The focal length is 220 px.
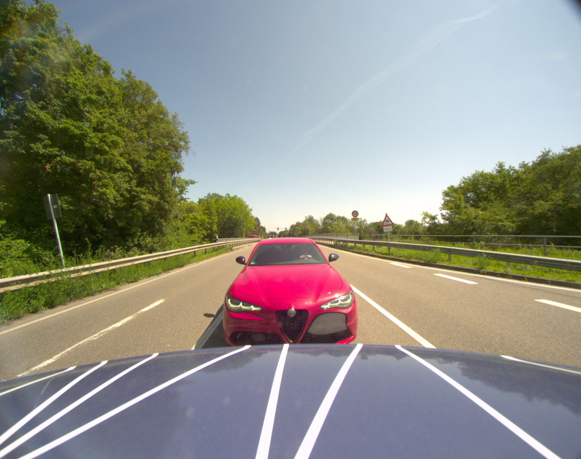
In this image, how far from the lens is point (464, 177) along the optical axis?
2809 cm

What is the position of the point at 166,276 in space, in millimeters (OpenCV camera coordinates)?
(-5315, 2012, 9114)

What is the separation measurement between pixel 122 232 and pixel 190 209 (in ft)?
157

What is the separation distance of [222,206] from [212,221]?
677 cm

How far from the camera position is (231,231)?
65.5 m

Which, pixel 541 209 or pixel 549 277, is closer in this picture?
pixel 549 277

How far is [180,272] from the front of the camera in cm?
1025

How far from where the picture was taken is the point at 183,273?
9.76m

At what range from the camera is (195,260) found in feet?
43.6

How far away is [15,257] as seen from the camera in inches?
231

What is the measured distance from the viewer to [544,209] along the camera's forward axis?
16315mm

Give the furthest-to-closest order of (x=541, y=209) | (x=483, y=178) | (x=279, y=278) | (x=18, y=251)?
(x=483, y=178)
(x=541, y=209)
(x=18, y=251)
(x=279, y=278)

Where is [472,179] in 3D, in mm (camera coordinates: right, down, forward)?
(25117, -6910, 30796)

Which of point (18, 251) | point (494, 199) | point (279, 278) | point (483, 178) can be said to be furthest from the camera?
point (483, 178)

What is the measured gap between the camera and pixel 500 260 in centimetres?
794

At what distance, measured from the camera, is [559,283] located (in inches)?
237

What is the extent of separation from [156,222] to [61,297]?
10.5 m

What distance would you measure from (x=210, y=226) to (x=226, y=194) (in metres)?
18.5

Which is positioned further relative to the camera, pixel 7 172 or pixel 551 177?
pixel 551 177

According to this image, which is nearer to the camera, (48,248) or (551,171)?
(48,248)

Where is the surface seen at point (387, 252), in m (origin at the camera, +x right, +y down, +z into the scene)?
(6.62, 1.55, 14.97)

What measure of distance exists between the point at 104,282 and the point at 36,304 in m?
1.88

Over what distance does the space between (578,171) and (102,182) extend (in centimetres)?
2958
